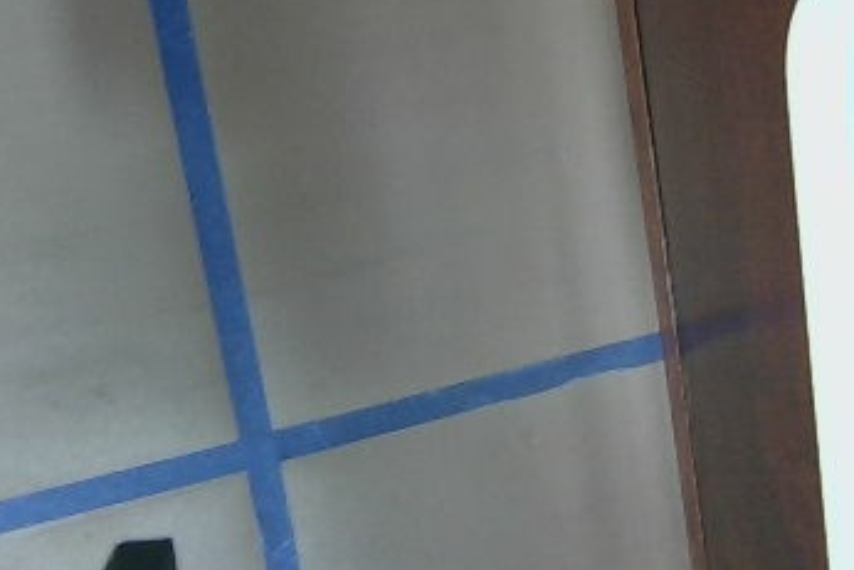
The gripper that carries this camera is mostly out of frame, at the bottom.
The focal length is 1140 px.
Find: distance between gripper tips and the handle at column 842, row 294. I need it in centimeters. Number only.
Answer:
7.2
